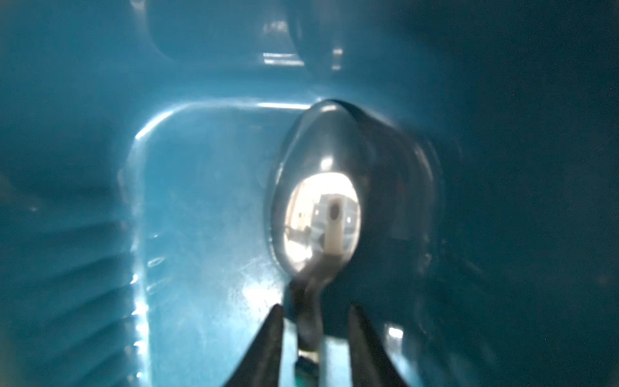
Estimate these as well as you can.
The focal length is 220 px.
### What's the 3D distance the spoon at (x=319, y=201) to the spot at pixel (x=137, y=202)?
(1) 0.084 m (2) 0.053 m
1

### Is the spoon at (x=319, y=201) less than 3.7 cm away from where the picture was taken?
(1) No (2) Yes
1

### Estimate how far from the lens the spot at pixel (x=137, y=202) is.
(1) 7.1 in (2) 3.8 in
2

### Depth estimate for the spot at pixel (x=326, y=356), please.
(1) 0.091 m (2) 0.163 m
1

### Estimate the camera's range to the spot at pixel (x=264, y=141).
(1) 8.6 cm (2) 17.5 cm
1

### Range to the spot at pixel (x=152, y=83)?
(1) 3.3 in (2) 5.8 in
1

